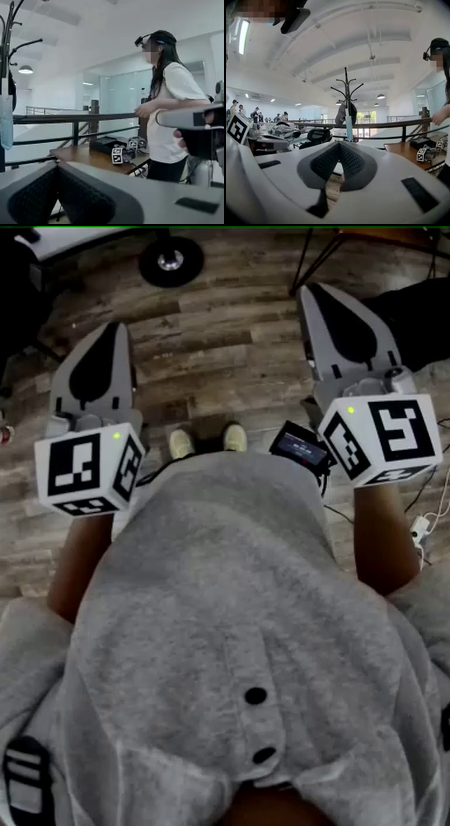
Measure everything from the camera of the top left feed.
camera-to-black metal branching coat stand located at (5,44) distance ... 476 mm
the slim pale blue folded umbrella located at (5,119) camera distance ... 462 mm
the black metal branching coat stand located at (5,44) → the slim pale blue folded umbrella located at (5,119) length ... 407 mm
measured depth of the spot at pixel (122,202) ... 62 mm
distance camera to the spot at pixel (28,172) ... 73 mm
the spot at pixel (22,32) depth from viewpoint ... 3165 mm
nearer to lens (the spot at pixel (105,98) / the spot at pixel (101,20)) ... the spot at pixel (101,20)
